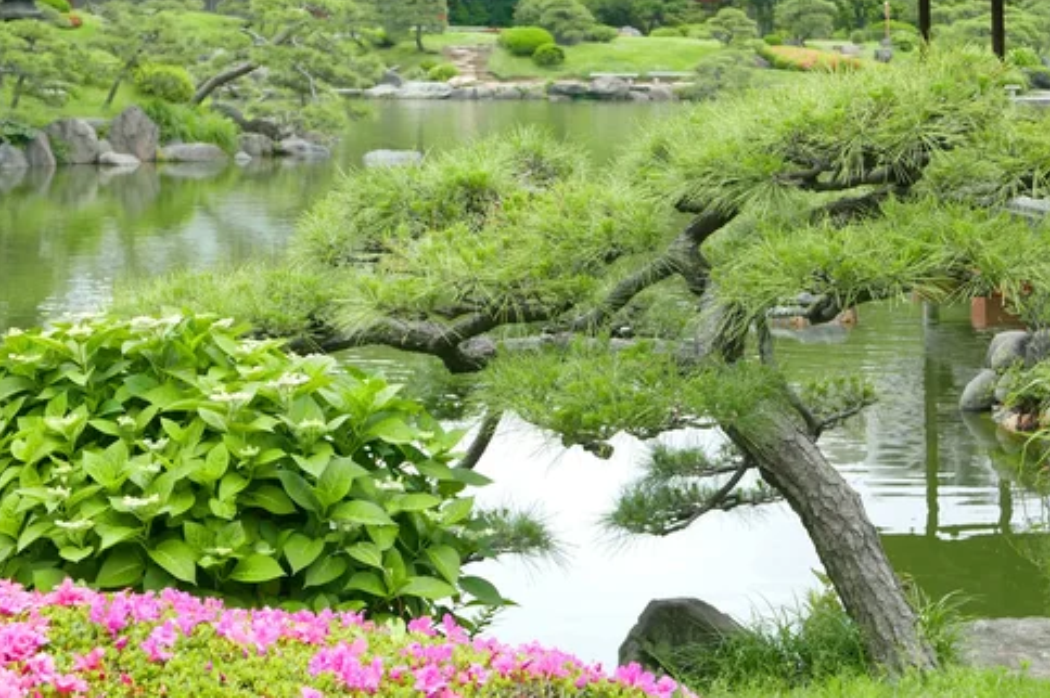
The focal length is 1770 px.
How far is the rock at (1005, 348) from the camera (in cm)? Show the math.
Endpoints: (987, 350), (1026, 350)
True size ≈ 24.3 cm
Apparent size = 1026 - 987 = 39 px
Distance = focal length × true size / apparent size = 1770 × 24.3 / 39 = 1102.8 cm
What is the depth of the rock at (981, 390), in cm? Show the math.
Endpoints: (981, 370), (981, 412)
True size ≈ 25.3 cm
Apparent size = 412 - 370 = 42 px
Distance = focal length × true size / apparent size = 1770 × 25.3 / 42 = 1066.2 cm
